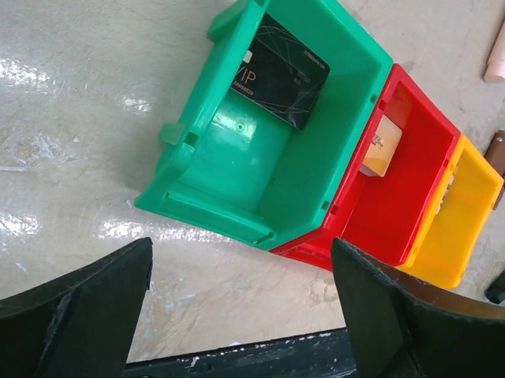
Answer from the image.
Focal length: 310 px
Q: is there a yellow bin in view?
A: yes
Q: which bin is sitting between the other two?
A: the red one
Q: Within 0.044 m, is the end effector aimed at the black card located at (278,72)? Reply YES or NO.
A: YES
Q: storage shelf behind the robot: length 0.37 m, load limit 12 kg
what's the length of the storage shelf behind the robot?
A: 0.37 m
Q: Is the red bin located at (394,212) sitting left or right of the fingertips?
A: Right
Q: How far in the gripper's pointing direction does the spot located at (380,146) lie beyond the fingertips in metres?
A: 0.159 m
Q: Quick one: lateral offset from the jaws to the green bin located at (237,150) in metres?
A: Left 0.008 m
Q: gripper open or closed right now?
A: open
